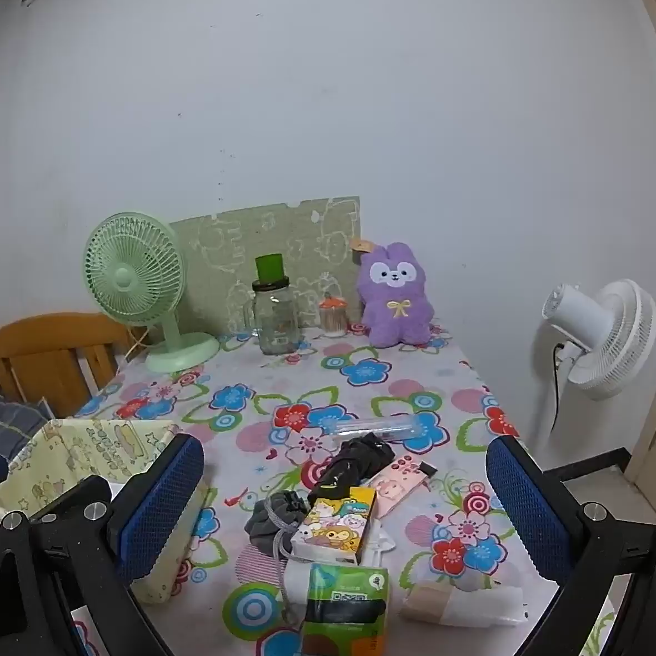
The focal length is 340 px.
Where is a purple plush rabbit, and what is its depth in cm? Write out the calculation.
Pixel: (397, 298)
Opposite edges: (361, 299), (425, 291)
Apparent size = √((425 - 361)² + (299 - 291)²) = 64 px
Physical size ≈ 12.8 cm
Depth = focal length × physical size / apparent size = 340 × 12.8 / 64 = 68.0 cm
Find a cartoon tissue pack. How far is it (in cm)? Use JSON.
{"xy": [337, 524], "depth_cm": 23.6}
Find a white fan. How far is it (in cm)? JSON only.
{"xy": [603, 338], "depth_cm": 59.0}
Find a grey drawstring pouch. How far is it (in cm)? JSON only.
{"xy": [270, 516], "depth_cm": 25.3}
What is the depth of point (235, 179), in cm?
66.5
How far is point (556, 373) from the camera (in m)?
0.679
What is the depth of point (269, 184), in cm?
67.3
